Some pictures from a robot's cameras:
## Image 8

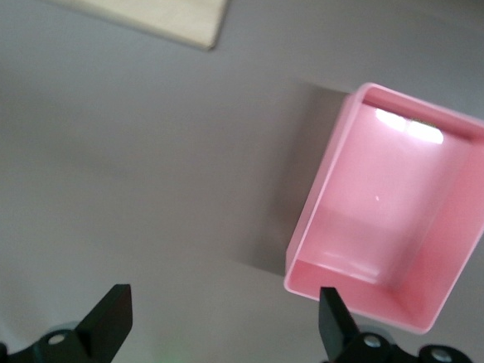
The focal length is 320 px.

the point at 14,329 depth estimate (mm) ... 645
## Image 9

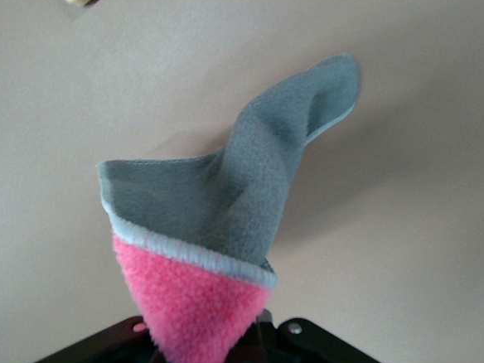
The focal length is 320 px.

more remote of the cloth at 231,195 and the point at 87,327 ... point at 87,327
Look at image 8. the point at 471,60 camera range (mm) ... 484
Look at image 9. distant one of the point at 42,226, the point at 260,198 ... point at 42,226
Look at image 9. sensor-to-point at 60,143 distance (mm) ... 279
